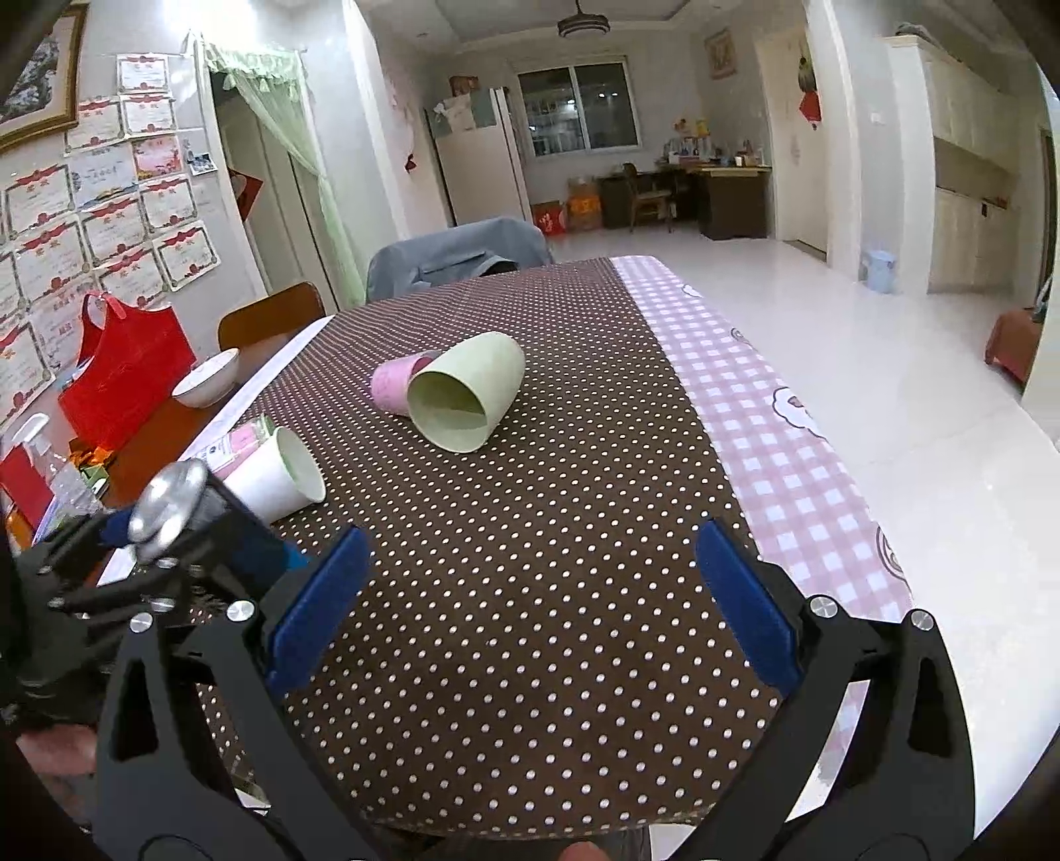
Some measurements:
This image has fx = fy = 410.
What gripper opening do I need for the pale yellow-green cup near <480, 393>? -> 6.8 cm
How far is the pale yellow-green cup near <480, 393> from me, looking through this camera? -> 30.3 cm
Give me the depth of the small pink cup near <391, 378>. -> 37.1 cm
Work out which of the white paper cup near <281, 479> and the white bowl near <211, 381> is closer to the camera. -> the white paper cup
